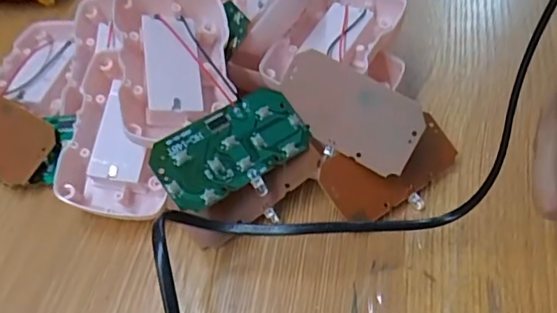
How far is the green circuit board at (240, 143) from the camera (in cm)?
24.8
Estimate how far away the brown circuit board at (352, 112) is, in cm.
25.6
